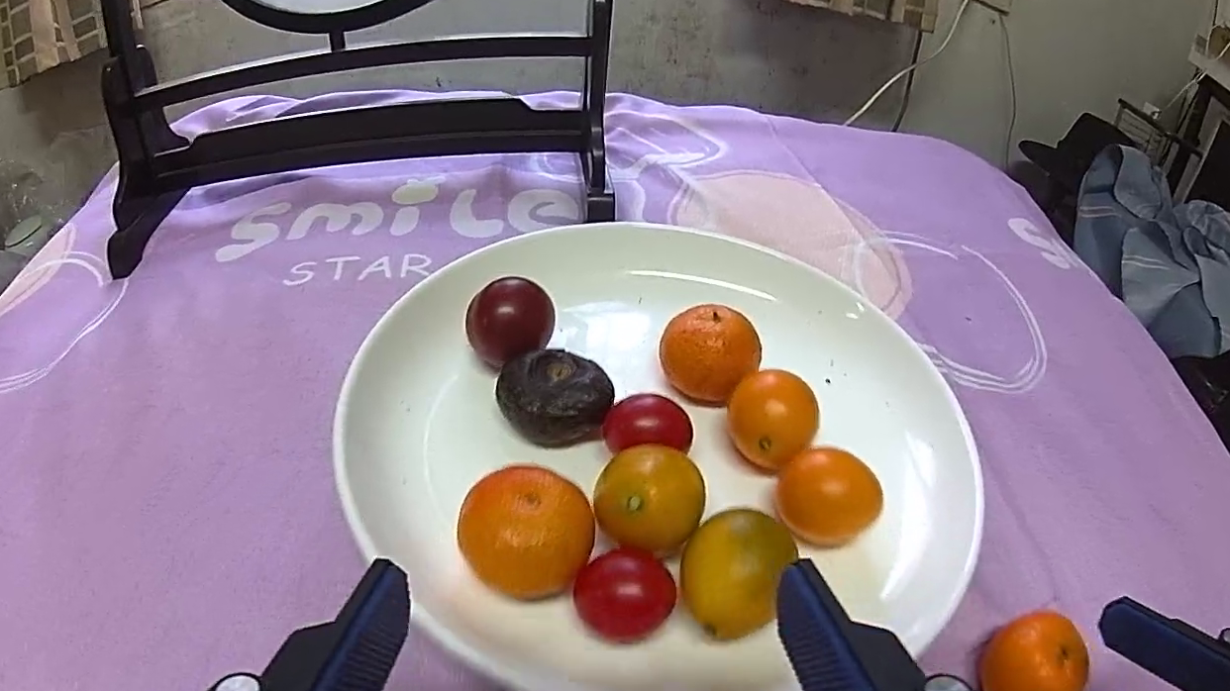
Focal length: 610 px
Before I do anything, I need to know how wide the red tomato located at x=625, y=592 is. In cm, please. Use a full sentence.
The estimated width of the red tomato located at x=625, y=592 is 2.8 centimetres.
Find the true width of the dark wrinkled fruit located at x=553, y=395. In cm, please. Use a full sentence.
A grasp on the dark wrinkled fruit located at x=553, y=395 requires a jaw opening of about 4.5 centimetres.
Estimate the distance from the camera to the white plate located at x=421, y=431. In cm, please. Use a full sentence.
In this image, the depth of the white plate located at x=421, y=431 is roughly 24.1 centimetres.
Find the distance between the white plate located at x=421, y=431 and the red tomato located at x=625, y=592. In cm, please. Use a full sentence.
The vector from the white plate located at x=421, y=431 to the red tomato located at x=625, y=592 has a length of 11.4 centimetres.
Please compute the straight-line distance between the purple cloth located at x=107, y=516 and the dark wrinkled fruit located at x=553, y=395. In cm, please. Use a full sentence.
The Euclidean distance from the purple cloth located at x=107, y=516 to the dark wrinkled fruit located at x=553, y=395 measures 20.5 centimetres.
